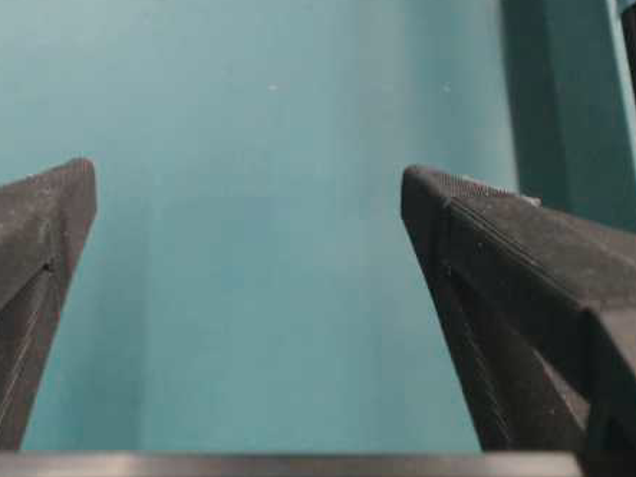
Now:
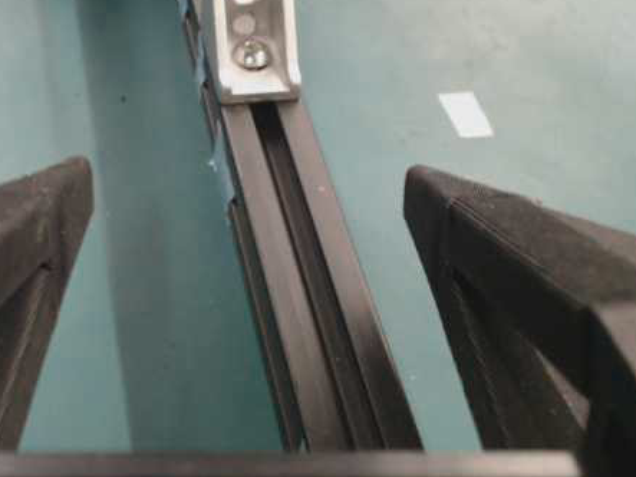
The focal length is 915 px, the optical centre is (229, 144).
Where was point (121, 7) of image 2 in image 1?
out of view
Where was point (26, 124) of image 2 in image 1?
out of view
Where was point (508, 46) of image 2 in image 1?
out of view
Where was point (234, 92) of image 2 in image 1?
out of view
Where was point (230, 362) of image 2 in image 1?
[597, 132]
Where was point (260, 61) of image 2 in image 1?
out of view
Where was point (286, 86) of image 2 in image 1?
out of view
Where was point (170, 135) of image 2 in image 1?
out of view
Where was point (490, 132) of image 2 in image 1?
out of view
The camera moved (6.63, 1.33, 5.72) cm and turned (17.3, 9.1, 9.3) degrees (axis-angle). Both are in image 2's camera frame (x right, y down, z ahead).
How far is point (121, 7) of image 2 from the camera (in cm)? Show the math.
In image 1: out of view, so can't triangulate
Depth ≈ 28.6 cm
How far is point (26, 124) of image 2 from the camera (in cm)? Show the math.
In image 1: out of view, so can't triangulate
Depth ≈ 25.0 cm
